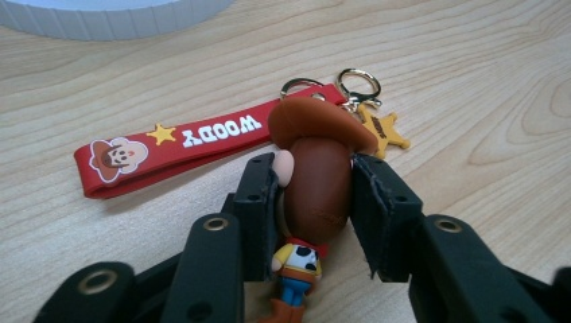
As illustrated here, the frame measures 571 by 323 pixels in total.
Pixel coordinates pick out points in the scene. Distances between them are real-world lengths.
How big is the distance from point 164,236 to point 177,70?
3.19 inches

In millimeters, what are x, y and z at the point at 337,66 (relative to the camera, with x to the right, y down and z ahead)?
(28, -52, 159)

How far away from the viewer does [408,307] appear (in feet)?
0.33

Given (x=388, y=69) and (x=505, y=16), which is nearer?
(x=388, y=69)

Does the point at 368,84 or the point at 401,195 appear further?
the point at 368,84

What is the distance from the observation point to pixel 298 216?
0.270 feet

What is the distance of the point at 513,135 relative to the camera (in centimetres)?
15.2

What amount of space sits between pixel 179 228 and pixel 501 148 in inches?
6.07

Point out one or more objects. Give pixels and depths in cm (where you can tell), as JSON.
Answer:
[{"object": "gold star charm", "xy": [381, 127], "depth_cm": 13.5}, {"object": "clasp ring", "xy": [358, 84]}]

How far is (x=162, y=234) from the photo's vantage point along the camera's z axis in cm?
10.0

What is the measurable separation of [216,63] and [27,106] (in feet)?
0.26

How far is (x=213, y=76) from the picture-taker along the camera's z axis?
14.2 centimetres

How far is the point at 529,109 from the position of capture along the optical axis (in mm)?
164

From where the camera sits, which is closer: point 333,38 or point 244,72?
point 244,72

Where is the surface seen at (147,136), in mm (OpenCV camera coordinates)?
(-50, -9, 106)

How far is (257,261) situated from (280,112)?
0.04 m

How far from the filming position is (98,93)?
5.00 inches

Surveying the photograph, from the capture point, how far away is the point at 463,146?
0.467 ft
